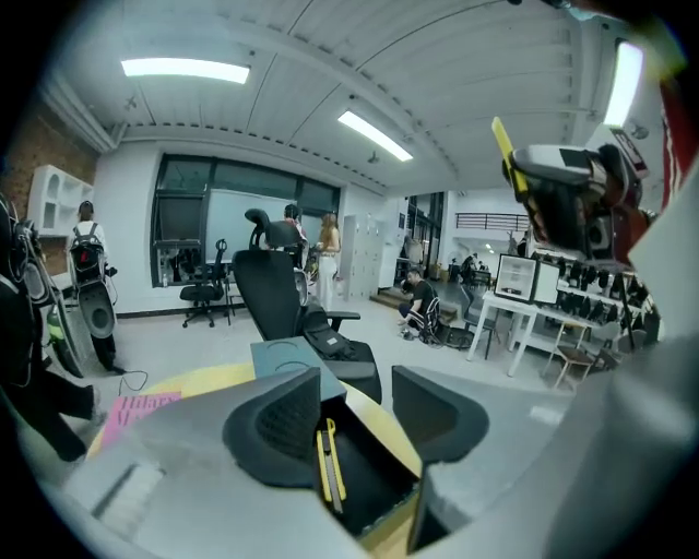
Input: How far away does the grey lid at pixel 287,355 sit from the point where this was shot?
Output: About 0.36 meters
Input: What's the depth to the spot at 386,318?
Output: About 2.64 meters
Input: Find out if the spot at 449,173 is farther than 4 meters from the camera
Output: Nope
Input: What depth does the camera see the spot at 399,159 at?
Output: About 2.50 meters
Input: Estimate the distance that separates the grey lid at pixel 287,355 and the spot at 332,347.
Output: About 0.52 meters
Input: distance from camera to the spot at 362,366?
Output: About 0.53 meters
Input: The spot at 224,207 vs the spot at 474,199: is the first one nearer the camera?
Output: Yep
